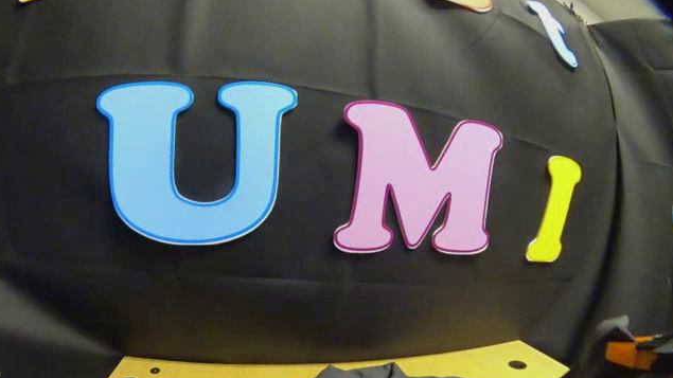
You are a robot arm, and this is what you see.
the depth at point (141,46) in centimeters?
48.2 cm
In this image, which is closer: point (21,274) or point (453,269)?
Point (21,274)
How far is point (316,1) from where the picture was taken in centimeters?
58.6 cm
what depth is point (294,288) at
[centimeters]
60.8 cm
